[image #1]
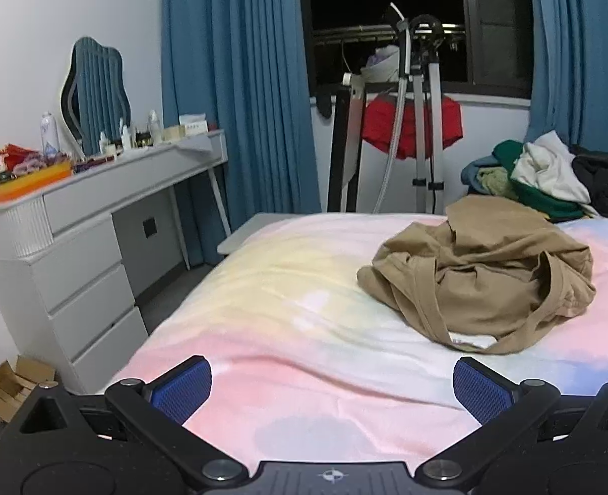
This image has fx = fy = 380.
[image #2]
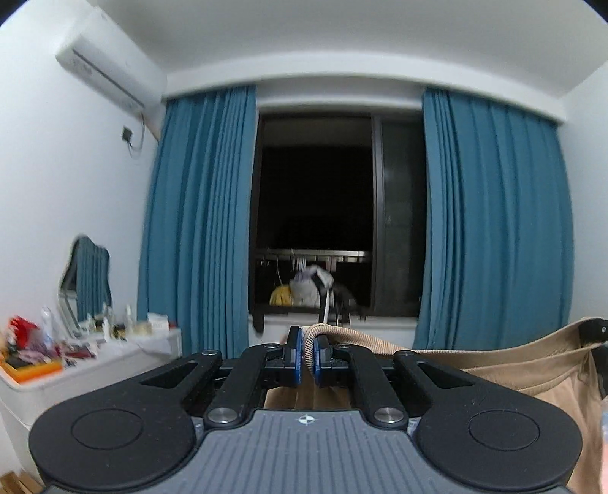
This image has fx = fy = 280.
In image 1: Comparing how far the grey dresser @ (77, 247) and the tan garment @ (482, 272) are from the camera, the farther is the grey dresser.
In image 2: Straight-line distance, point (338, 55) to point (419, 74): 20.9 inches.
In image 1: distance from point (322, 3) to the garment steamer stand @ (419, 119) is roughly 39.6 inches
